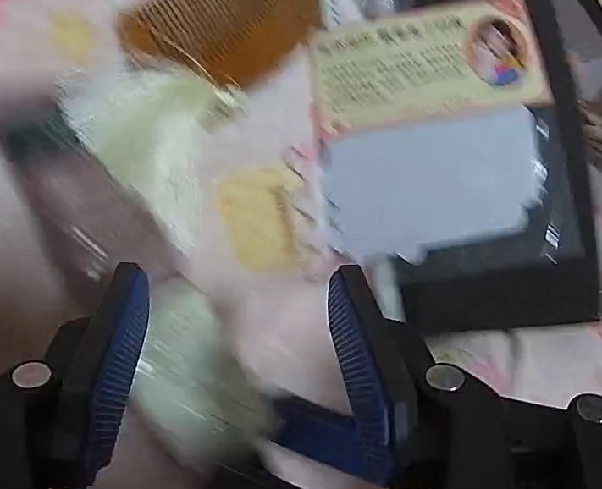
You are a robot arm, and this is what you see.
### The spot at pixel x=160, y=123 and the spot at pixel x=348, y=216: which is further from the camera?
the spot at pixel x=348, y=216

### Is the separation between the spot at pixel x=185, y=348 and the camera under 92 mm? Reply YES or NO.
NO

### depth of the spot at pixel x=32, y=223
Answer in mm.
137 mm

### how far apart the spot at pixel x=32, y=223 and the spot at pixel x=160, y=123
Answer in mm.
57 mm

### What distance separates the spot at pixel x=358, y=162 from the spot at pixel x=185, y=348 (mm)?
109 mm

